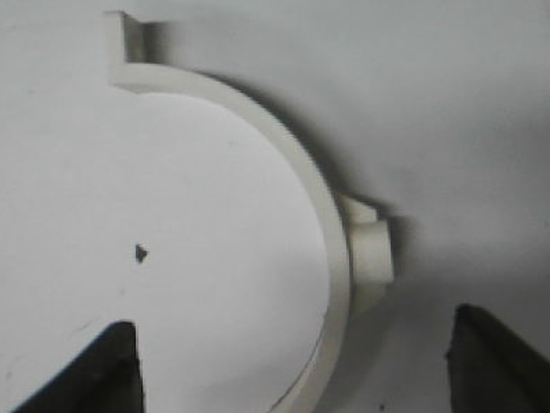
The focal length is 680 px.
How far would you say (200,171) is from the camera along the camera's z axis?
0.689 ft

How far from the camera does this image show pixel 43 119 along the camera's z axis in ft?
0.708

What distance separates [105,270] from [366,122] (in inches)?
3.63

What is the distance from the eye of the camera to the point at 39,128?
0.216 metres

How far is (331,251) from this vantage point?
18.6cm

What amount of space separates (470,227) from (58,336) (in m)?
0.130

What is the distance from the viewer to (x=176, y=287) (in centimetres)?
21.2

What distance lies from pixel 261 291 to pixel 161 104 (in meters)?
0.065

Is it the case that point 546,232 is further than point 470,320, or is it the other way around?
point 546,232

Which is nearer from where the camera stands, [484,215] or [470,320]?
[470,320]

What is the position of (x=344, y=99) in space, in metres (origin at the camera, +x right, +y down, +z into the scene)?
(0.021, -0.032, 0.205)

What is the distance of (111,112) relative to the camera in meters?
0.213

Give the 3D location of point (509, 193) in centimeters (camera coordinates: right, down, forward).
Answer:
(6.9, -0.4, 20.0)

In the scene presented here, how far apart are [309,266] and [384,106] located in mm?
54

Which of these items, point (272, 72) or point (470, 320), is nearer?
point (470, 320)

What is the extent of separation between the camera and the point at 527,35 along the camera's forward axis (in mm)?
199

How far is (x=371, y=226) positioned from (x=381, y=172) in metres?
0.021

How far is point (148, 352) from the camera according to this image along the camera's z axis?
212 mm

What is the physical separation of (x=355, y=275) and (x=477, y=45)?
0.078 m

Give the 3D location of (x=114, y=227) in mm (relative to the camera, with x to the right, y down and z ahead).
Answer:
(-50, 7, 214)

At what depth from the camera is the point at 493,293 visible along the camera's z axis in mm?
201
